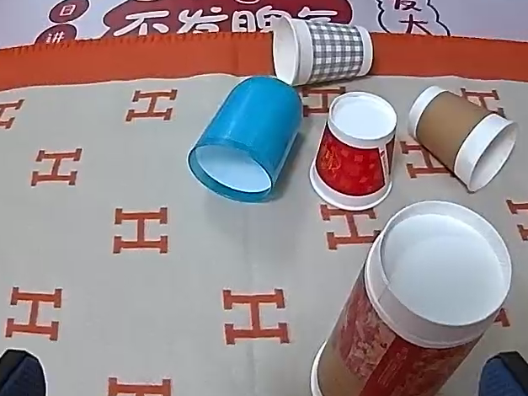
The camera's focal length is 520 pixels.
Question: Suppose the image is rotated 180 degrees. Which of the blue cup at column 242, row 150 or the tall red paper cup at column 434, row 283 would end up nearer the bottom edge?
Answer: the blue cup

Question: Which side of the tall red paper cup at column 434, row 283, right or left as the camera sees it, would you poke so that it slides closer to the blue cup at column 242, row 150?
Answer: right

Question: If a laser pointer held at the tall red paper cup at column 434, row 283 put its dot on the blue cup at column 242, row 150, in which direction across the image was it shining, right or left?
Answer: left

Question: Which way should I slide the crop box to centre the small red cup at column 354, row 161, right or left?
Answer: right

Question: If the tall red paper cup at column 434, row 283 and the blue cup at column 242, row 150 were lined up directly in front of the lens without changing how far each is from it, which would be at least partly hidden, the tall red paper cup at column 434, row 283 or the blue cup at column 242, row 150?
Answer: the blue cup

